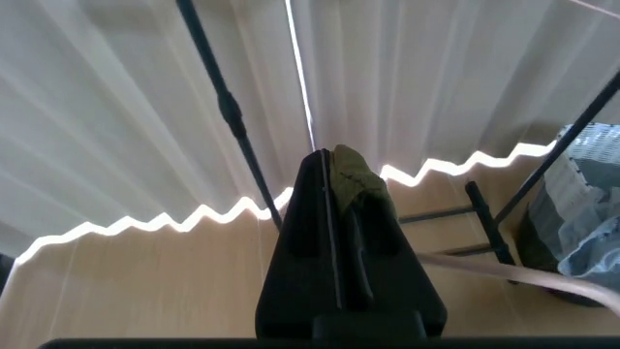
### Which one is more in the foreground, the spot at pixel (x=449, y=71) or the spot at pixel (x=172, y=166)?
The spot at pixel (x=449, y=71)

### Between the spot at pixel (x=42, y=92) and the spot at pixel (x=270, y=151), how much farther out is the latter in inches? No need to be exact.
11 inches

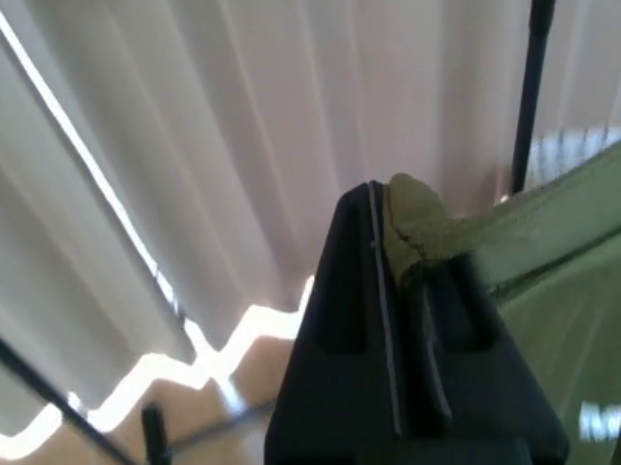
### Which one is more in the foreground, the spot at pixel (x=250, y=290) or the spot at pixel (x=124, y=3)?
The spot at pixel (x=124, y=3)

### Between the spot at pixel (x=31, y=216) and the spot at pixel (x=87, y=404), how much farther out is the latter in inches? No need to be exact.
13 inches

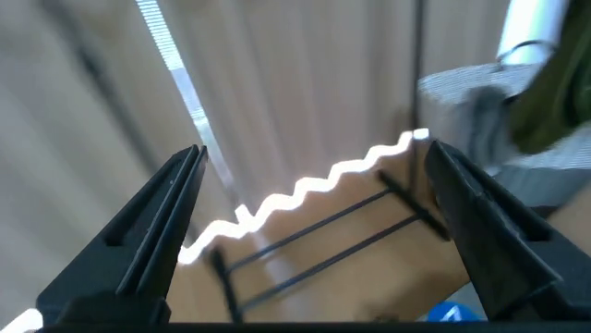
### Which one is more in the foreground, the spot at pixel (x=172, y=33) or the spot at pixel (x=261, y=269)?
The spot at pixel (x=172, y=33)

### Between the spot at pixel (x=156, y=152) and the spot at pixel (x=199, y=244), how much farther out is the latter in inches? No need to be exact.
9 inches

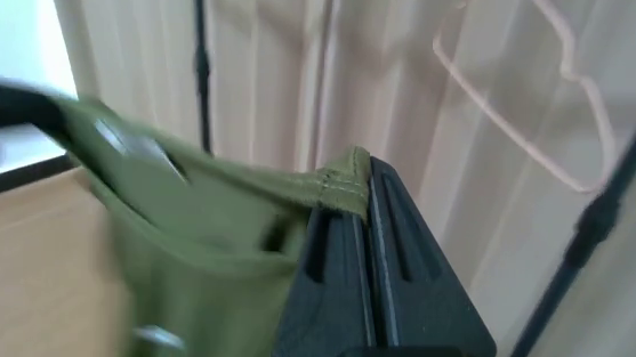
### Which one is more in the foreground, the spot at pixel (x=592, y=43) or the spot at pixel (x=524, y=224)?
The spot at pixel (x=592, y=43)

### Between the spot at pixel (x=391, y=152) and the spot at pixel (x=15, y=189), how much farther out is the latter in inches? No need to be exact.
30 inches

